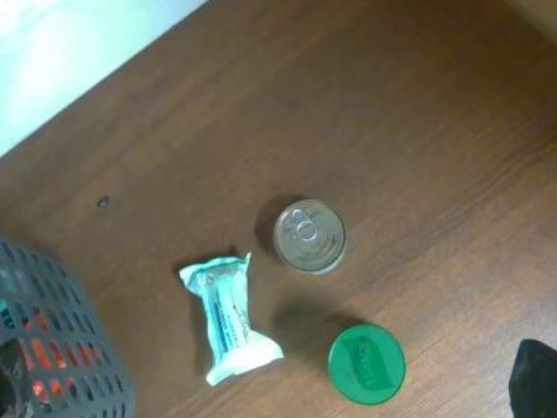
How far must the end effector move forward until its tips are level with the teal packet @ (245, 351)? around 27.8cm
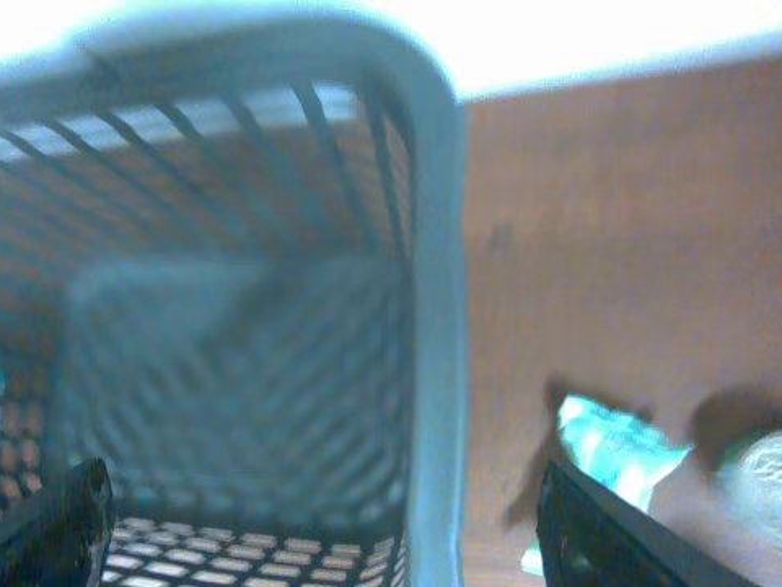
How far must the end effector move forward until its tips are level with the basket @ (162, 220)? around 33.4cm
